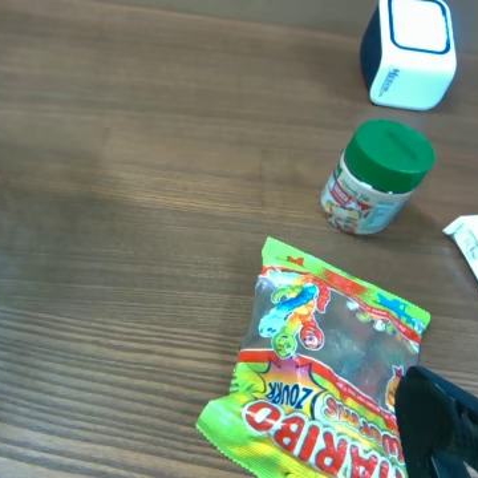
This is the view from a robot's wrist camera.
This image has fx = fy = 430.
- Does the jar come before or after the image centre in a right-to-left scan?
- before
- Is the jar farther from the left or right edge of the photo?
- left
